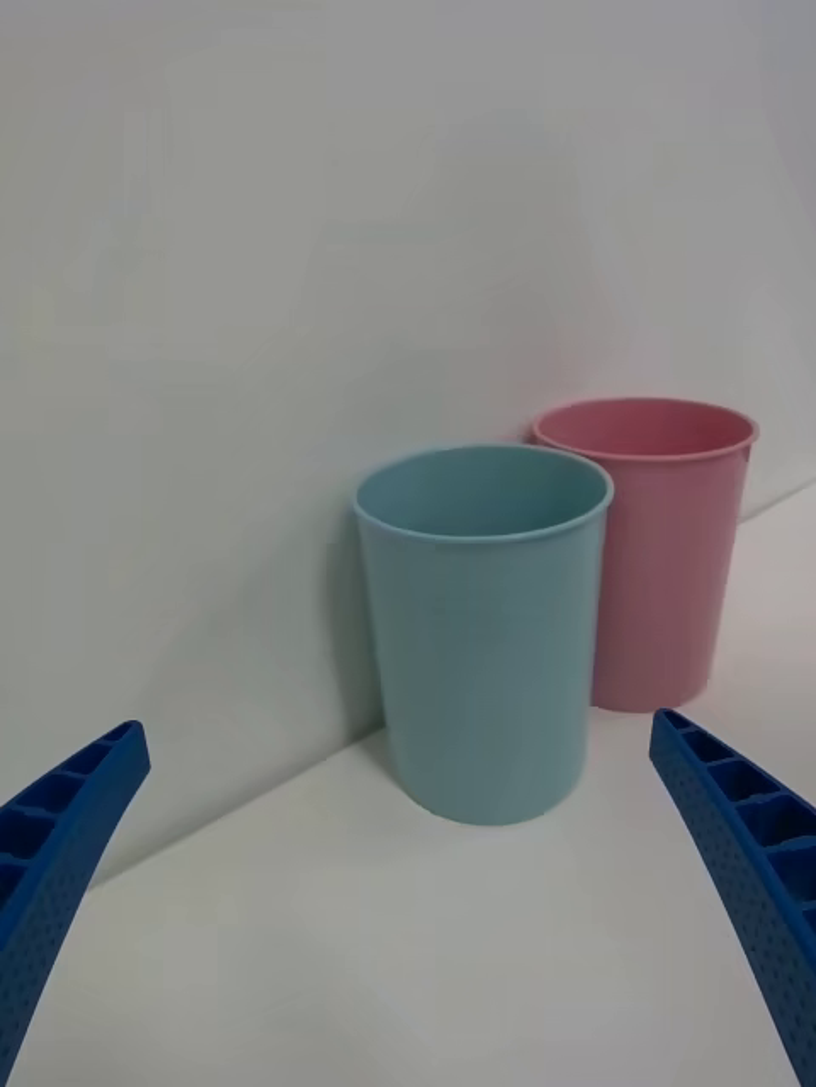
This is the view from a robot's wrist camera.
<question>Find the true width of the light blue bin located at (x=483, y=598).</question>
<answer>~5.8 inches.</answer>
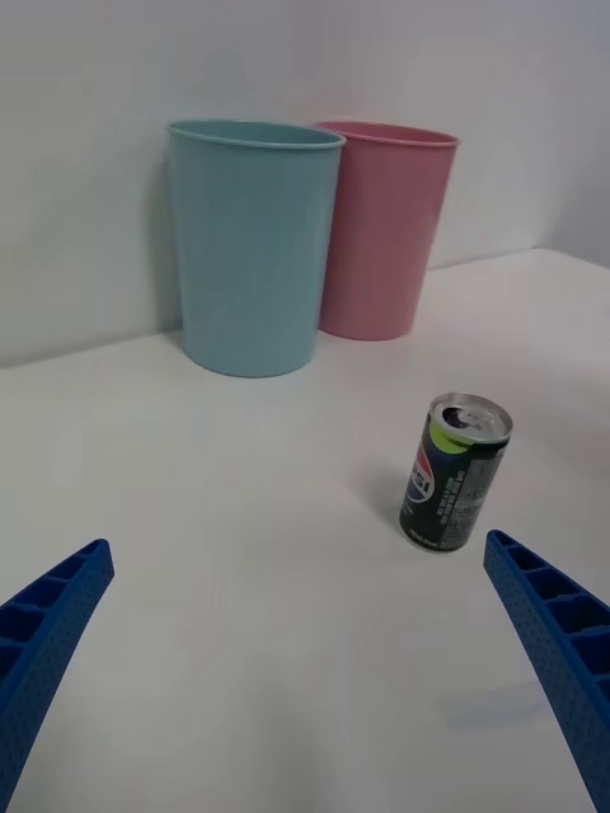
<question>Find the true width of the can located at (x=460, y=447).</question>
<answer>~1.9 inches.</answer>
